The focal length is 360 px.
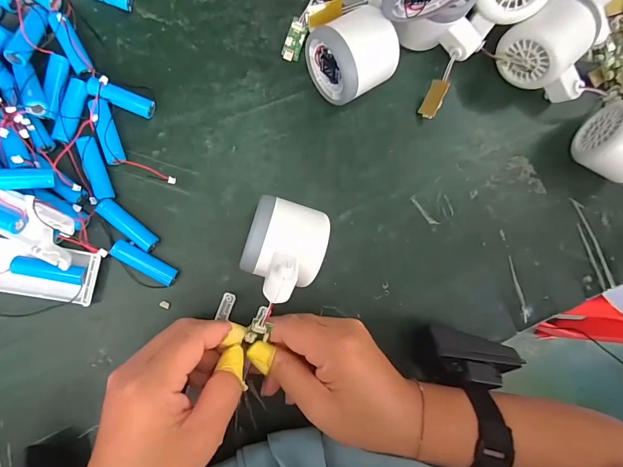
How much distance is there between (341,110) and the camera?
319 mm

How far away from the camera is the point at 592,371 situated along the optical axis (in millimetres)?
1087

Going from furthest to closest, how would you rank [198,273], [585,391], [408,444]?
[585,391]
[198,273]
[408,444]

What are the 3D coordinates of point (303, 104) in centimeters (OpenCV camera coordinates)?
(-0.8, -11.3, 31.3)

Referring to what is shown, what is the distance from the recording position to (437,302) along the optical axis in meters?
0.316

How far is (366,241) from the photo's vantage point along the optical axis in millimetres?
310

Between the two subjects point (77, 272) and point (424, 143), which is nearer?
point (77, 272)

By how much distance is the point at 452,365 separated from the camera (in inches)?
10.91

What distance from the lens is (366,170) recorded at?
31.8 cm

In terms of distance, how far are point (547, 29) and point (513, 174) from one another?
0.387 feet

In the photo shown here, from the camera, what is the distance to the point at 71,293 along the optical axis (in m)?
0.255

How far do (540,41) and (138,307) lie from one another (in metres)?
0.387

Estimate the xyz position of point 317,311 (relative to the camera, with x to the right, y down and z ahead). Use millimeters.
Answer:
(4, 65, 299)

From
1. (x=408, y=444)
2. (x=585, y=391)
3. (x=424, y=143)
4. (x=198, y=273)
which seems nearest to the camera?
(x=408, y=444)

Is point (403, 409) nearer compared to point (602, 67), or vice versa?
point (403, 409)

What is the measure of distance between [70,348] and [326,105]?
0.285 m

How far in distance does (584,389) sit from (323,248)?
1.250 meters

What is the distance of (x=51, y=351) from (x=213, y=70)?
0.847 ft

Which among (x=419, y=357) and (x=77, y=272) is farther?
(x=419, y=357)

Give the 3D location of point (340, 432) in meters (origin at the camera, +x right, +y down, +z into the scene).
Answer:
(0.018, 0.126, 0.229)

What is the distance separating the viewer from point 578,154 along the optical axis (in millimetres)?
339

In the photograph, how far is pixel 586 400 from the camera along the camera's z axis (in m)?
1.124

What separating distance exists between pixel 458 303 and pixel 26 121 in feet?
1.209
